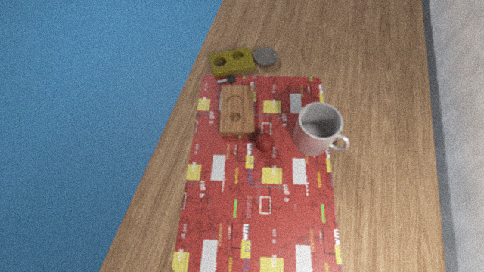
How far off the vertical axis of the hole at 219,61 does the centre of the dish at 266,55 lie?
Roughly 0.126 m.

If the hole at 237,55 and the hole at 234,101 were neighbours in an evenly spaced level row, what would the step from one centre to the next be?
Roughly 0.152 m.

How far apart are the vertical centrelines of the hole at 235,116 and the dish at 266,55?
Roughly 0.210 m.

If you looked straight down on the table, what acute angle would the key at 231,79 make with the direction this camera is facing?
Roughly 86°.

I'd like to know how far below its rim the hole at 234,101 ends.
Roughly 0.004 m.

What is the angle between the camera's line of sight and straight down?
Roughly 27°.

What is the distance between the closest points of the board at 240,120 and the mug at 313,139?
Roughly 0.089 m.

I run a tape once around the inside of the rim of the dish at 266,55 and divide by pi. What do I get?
Roughly 0.057 m.

